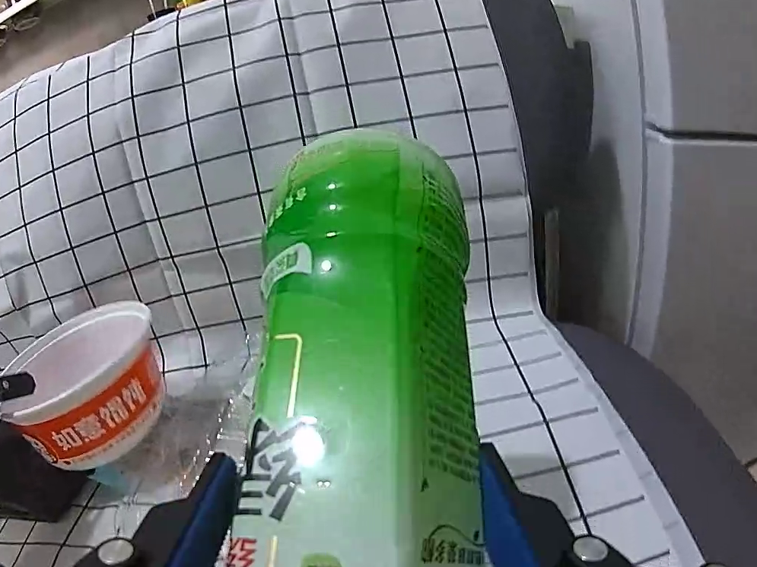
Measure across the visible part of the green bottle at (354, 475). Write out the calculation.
Physical size ~ 5.2 cm
Endpoints: (242, 471), (480, 481)
Size in the image = sqrt((480 - 242)**2 + (481 - 471)**2) = 238 px
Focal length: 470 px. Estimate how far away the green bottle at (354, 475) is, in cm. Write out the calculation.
Depth = focal length * physical size / size in the image = 470 * 5.2 / 238 = 10.3 cm
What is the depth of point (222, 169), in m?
0.368
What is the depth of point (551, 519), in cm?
8.4
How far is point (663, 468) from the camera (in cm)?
22.5
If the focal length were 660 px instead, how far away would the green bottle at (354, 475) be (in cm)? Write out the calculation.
Depth = focal length * physical size / size in the image = 660 * 5.2 / 238 = 14.4 cm
